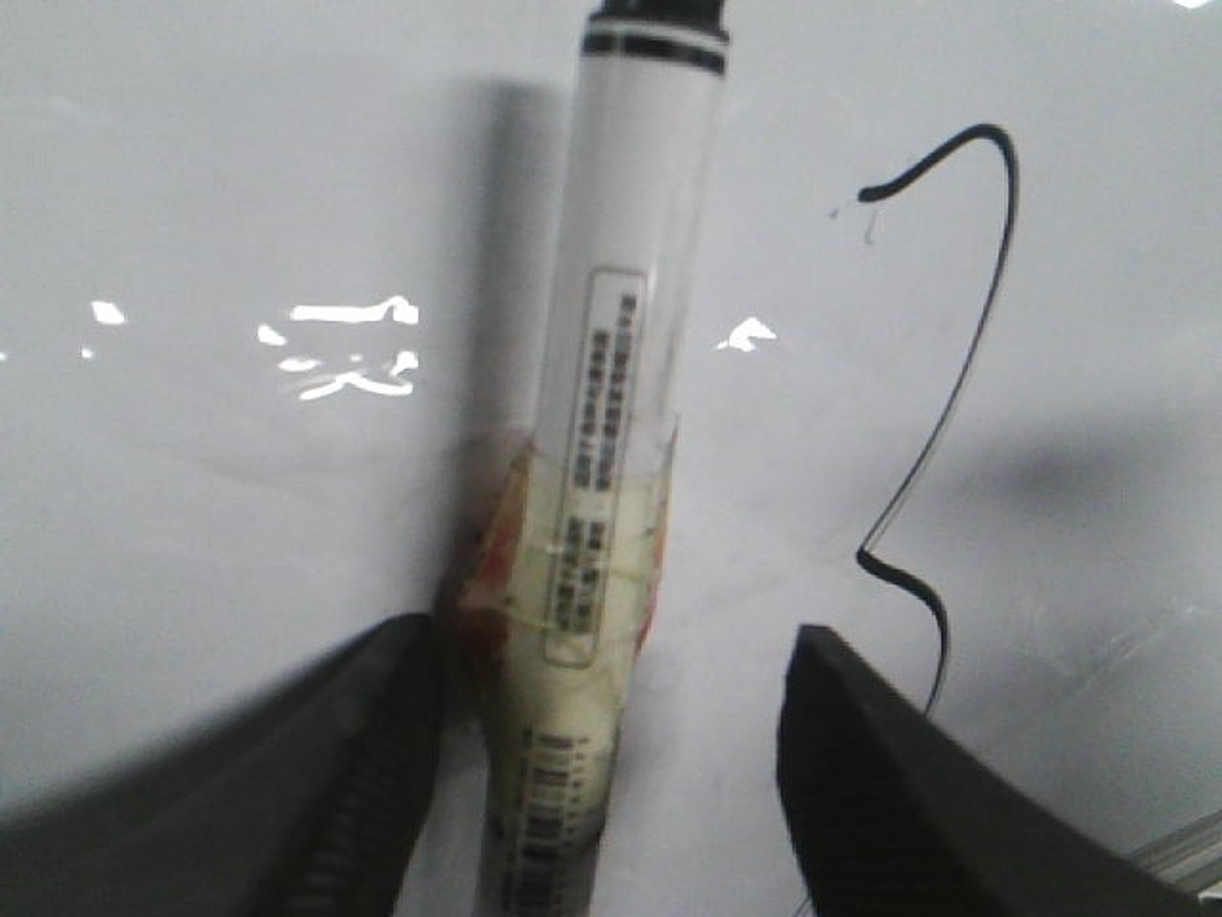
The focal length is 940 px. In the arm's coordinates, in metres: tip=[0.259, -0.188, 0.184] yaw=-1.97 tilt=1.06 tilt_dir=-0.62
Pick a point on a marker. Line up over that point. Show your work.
Marker: at (611, 383)
Spot straight below the gripper: (608, 688)
Error right in the image ≈ -0.016 m
Error up in the image ≈ 0.016 m
Image right, in the arm's axes = (cos(yaw), sin(yaw)) = (cos(-1.97), sin(-1.97)) = (-0.389, -0.921)
Image up, in the arm's axes = (-sin(yaw), cos(yaw)) = (0.921, -0.389)
Move = error right × image right + error up × image up = -0.016 × (-0.389, -0.921) + 0.016 × (0.921, -0.389) = (0.021, 0.009) m
Goal = tip + move = (0.259, -0.188) + (0.021, 0.009) = (0.280, -0.179) m
Length of the move = √(0.021² + 0.009²) = 0.023 m
Lined up before the move (within 0.02 m)? 0.023 ≥ 0.02, so no
